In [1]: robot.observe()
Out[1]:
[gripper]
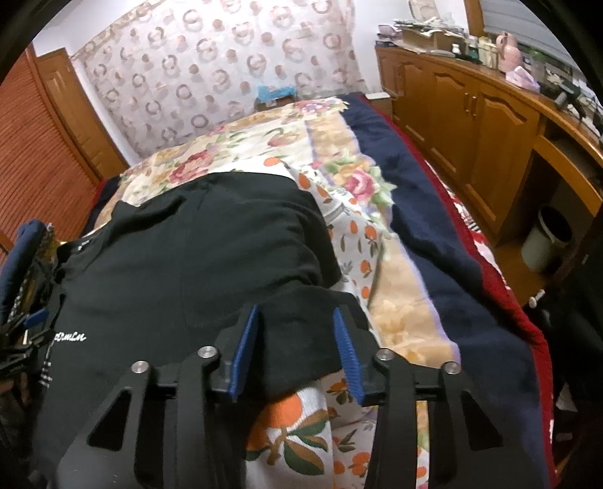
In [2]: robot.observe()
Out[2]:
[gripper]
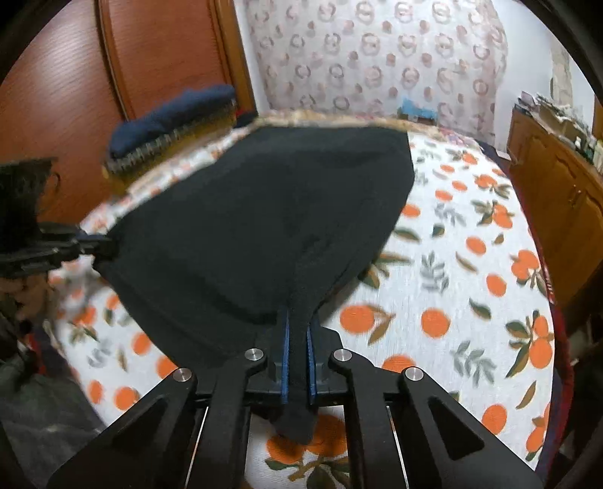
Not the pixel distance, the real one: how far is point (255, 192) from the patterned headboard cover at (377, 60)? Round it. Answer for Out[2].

200 centimetres

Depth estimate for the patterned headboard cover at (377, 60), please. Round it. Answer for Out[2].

133 centimetres

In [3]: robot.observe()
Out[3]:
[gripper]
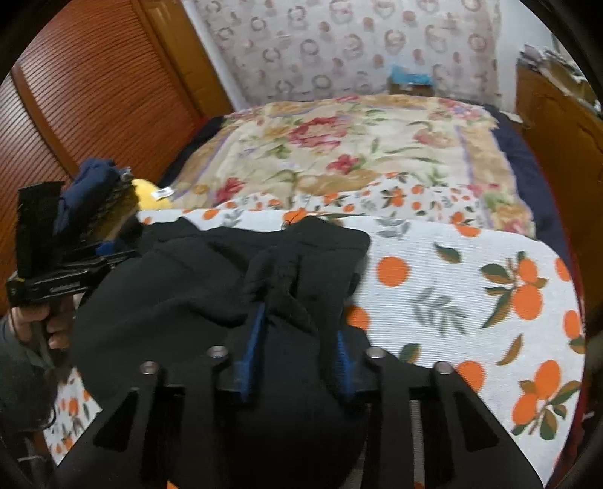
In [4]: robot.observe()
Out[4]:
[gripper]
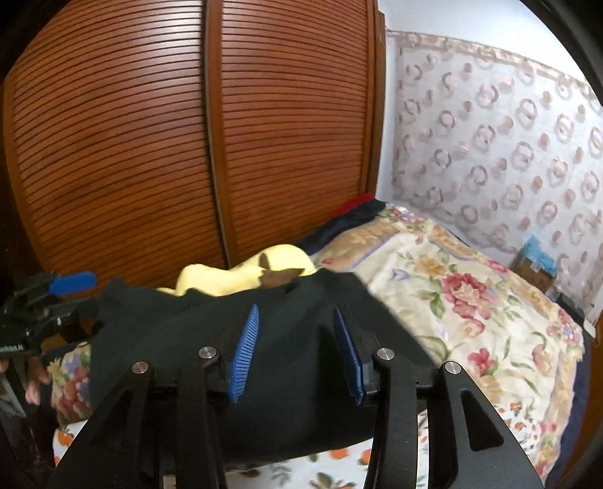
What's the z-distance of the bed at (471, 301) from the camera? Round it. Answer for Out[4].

67 centimetres

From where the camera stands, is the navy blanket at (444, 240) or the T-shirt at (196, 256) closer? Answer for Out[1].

The T-shirt

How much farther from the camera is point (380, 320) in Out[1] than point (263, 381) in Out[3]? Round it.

27 centimetres

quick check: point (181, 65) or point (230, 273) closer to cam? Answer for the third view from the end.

Point (230, 273)

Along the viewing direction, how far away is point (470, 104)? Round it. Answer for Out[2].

119 centimetres

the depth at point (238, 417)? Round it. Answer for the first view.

9 centimetres

